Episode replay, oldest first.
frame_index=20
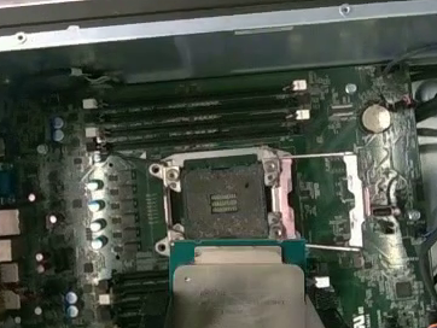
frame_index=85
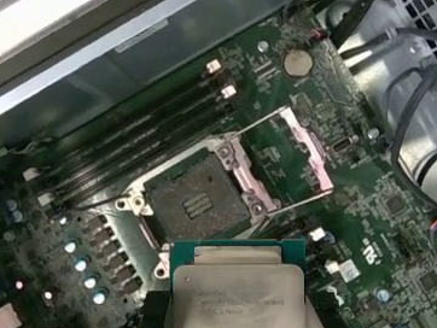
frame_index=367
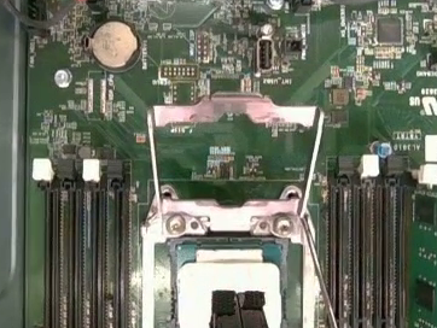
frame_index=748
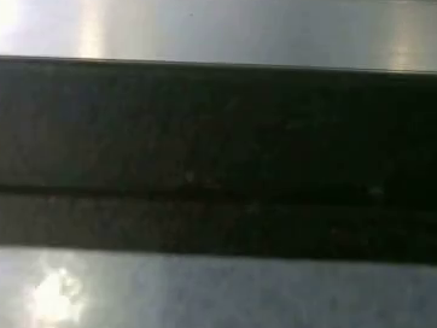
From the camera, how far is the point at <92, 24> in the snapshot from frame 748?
209 mm.
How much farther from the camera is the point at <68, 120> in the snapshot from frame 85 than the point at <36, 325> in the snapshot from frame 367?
119 mm.
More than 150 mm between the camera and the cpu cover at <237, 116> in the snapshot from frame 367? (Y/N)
Y.
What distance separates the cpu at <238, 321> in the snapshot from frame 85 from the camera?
158 mm.
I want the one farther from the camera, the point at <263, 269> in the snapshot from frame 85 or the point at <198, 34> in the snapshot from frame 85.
The point at <198, 34> in the snapshot from frame 85.
